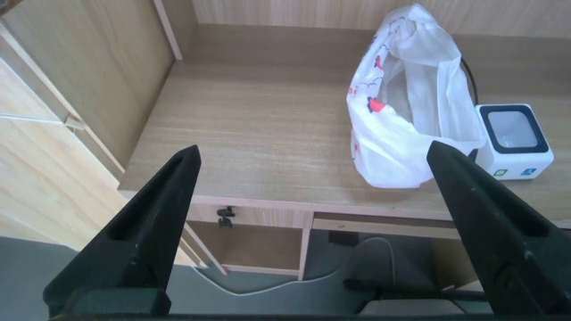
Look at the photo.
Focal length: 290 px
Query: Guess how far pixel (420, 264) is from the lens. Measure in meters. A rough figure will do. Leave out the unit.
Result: 1.01
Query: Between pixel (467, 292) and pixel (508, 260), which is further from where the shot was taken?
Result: pixel (467, 292)
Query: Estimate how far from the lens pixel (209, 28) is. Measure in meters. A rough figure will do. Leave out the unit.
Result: 0.66
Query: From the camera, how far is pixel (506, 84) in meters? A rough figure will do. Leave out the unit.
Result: 0.57
